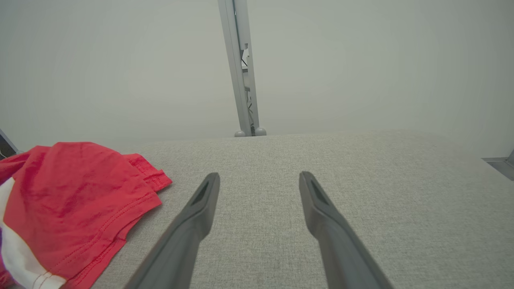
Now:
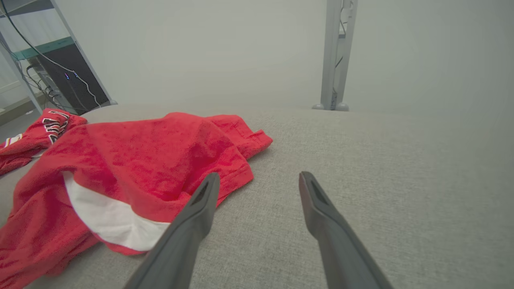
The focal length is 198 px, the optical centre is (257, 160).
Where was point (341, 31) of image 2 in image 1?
[244, 66]
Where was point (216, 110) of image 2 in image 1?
[124, 149]
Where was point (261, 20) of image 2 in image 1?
[170, 61]
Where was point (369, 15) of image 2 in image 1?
[262, 54]
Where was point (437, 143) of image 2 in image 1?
[310, 152]
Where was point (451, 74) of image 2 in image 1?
[336, 94]
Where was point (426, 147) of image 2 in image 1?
[301, 157]
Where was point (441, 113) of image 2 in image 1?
[338, 126]
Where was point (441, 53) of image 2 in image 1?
[324, 79]
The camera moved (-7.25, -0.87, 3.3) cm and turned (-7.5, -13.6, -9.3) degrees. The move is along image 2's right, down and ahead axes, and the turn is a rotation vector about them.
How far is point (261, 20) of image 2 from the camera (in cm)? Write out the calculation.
In image 1: (170, 61)
Lens distortion: small
Corrected for the turn = (170, 61) rotated by (7.5, 13.6, 9.3) degrees = (236, 25)
Disparity in x = 236 − 261 = -25 px
Pixels from centre = 236 − 257 = -21 px
Depth = (focal length × move right − pixels from centre × move ahead) ÷ disparity = (198 × (-7.25) − (-21) × 3.3) ÷ (-25) = (-1435.5 − (-69.3)) ÷ (-25) = -1366.2 ÷ (-25) = 54.6 cm
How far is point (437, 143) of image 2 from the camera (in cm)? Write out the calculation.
In image 1: (310, 152)
Lens distortion: too large to triangulate
Depth ≈ 24.6 cm
